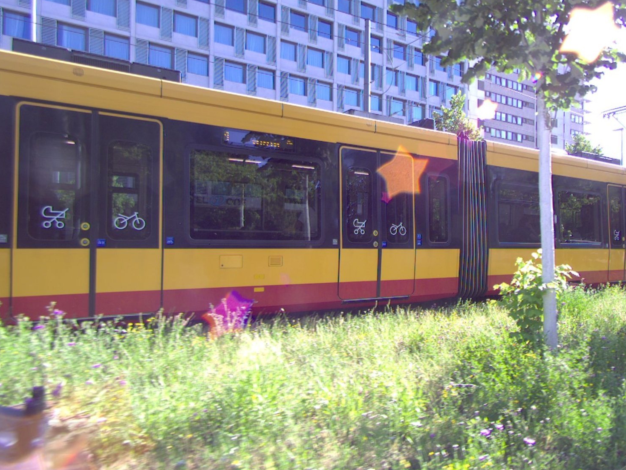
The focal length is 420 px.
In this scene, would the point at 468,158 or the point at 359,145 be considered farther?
the point at 468,158

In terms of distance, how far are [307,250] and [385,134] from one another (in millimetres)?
2367

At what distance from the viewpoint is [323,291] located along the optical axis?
651cm

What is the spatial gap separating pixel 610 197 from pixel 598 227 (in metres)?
1.20

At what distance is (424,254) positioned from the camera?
7368 millimetres

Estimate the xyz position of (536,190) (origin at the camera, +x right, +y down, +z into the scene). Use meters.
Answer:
(2.35, -0.45, 4.30)

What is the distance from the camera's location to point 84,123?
16.7 ft

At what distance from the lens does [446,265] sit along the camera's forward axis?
7713 mm

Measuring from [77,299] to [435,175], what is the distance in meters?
5.93

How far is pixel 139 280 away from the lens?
5.32 meters

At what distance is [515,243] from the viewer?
27.6ft

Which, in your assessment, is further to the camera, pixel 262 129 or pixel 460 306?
pixel 460 306

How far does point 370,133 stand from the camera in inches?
272

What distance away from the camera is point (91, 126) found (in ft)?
16.6

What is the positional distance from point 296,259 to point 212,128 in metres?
2.12

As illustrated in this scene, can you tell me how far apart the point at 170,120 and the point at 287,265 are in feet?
8.02

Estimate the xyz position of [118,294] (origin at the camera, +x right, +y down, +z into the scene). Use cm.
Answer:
(-235, 69, 523)

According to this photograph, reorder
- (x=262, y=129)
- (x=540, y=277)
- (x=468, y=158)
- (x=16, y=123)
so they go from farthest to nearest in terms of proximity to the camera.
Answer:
(x=468, y=158), (x=262, y=129), (x=16, y=123), (x=540, y=277)

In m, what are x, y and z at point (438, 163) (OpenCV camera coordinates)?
(2.33, -1.28, 7.64)

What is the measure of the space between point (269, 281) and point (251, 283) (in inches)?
10.8

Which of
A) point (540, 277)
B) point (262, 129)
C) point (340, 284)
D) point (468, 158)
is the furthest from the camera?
point (468, 158)

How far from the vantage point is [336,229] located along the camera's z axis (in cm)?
644

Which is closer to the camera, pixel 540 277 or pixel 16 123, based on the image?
pixel 540 277
